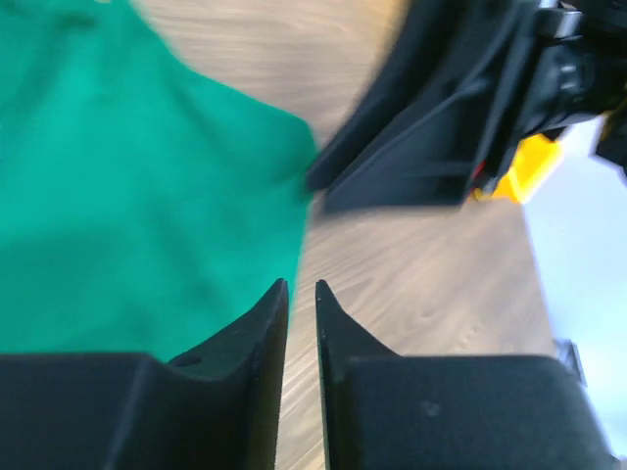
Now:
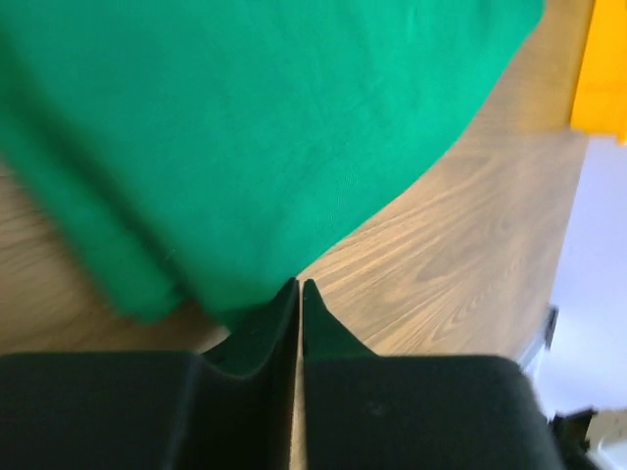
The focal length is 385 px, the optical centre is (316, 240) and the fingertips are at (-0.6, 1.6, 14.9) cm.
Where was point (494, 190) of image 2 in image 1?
[392, 297]
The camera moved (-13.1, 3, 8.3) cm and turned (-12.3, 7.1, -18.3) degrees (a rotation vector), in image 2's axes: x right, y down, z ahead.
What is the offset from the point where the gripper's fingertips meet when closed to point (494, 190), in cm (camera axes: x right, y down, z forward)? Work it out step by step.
Match in image 1: (392, 297)
Lens distortion: small
Without the rotation = (392, 297) rotated by (12.3, -7.1, 18.3) degrees = (335, 228)
Disparity in x = 335 − 494 = -159 px
Pixels from centre = 335 − 316 = 19 px
Depth = (focal length × move right − pixels from centre × move ahead) ÷ disparity = (385 × (-13.1) − 19 × 8.3) ÷ (-159) = (-5043.5 − 157.7) ÷ (-159) = -5201.2 ÷ (-159) = 32.7 cm
Right of the camera = (x − centre x) × depth ÷ focal length = (494 − 316) × 32.7 ÷ 385 = 15.1 cm
Down from the camera = (y − centre y) × depth ÷ focal length = (190 − 240) × 32.7 ÷ 385 = -4.2 cm
From the fingertips = (right, down, depth) − fingertips = (15.1, -4.2, 32.7) − (-0.6, 1.6, 14.9) = (15.7, -5.8, 17.8) cm
Between the fingers? no
